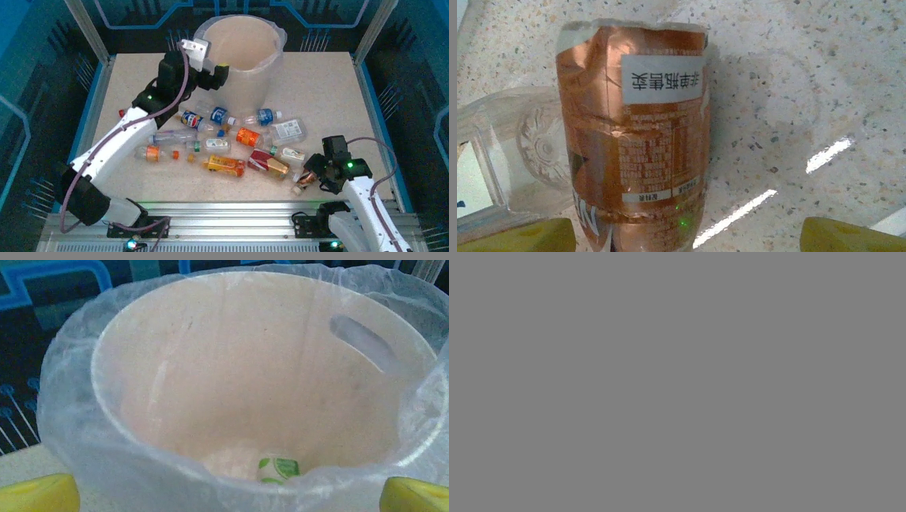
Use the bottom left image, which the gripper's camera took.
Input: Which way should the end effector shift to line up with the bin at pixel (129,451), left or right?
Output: Left
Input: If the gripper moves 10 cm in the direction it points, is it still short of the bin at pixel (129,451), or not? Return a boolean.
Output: False
